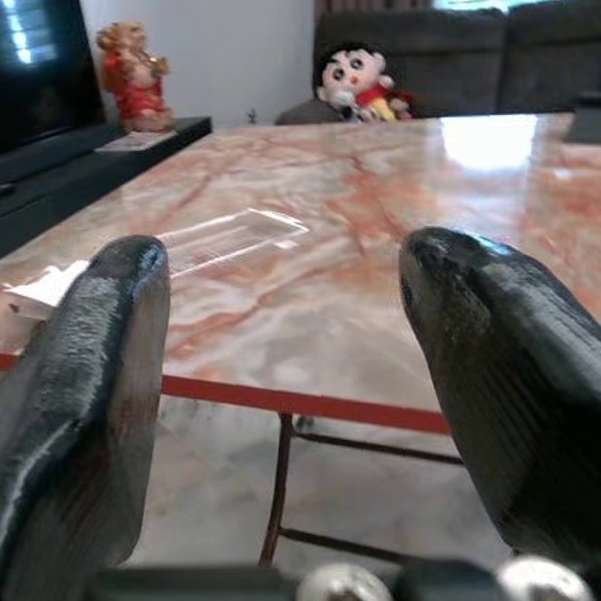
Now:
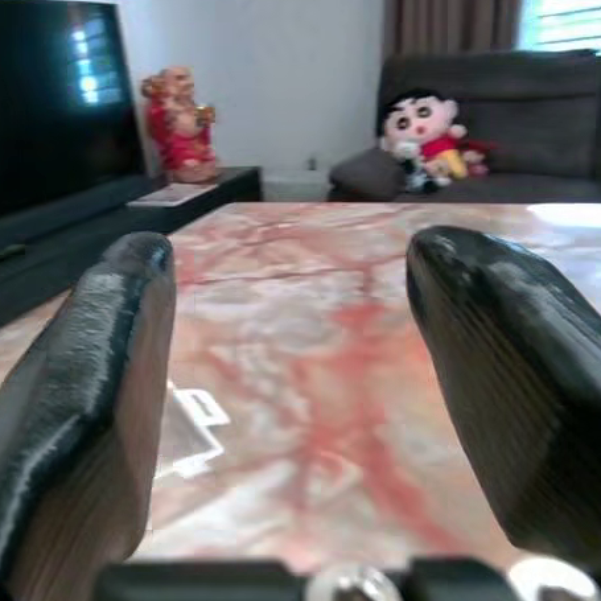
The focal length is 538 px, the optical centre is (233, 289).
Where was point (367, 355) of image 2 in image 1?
[374, 199]
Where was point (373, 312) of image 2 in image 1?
[368, 180]
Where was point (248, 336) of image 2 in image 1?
[285, 197]
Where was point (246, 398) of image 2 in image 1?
[301, 223]
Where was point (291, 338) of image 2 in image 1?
[316, 196]
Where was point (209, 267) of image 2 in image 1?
[228, 167]
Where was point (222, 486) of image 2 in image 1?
[309, 256]
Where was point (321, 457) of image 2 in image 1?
[365, 240]
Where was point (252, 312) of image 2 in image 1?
[280, 187]
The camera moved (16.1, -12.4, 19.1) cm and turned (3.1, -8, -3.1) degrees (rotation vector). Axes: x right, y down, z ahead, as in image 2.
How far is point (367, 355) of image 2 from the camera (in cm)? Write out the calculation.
Same point in image 1: (374, 199)
Lens distortion: small
Corrected for the turn = (374, 199) rotated by (-3.1, 8, 3.1) degrees = (461, 235)
Parallax in y = 235 - 355 = -120 px
Pixels from centre = 235 - 289 = -54 px
Depth = (focal length * move down - pixels from centre * move ahead) / parallax = (538 * (-12.4) - (-54) * 19.1) / (-120) = (-6671.2 - (-1031.4)) / (-120) = -5639.8 / (-120) = 47.0 cm
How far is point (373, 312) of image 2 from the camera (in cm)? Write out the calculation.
Same point in image 1: (368, 180)
Lens distortion: small
Corrected for the turn = (368, 180) rotated by (-3.1, 8, 3.1) degrees = (455, 215)
Parallax in y = 215 - 312 = -97 px
Pixels from centre = 215 - 289 = -74 px
Depth = (focal length * move down - pixels from centre * move ahead) / parallax = (538 * (-12.4) - (-74) * 19.1) / (-97) = (-6671.2 - (-1413.4)) / (-97) = -5257.8 / (-97) = 54.2 cm
